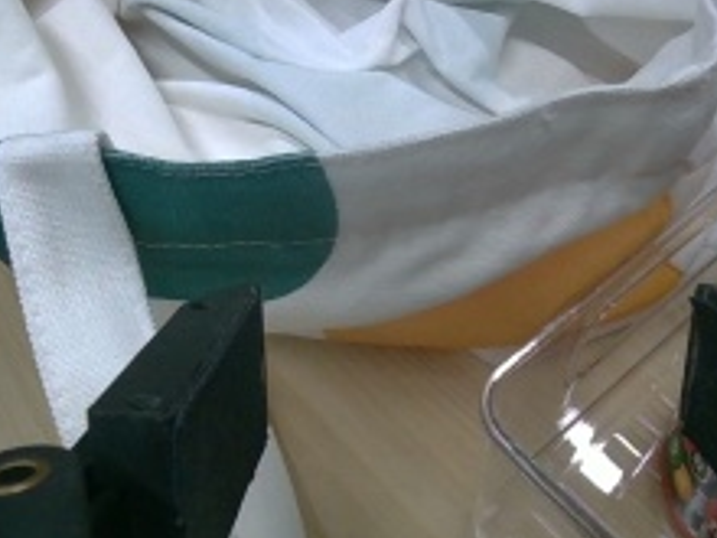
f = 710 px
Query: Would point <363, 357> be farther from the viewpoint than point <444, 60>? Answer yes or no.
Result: no
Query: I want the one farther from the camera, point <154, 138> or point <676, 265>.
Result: point <154, 138>
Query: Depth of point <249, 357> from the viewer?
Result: 0.095 meters
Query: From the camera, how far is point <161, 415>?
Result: 0.070 meters
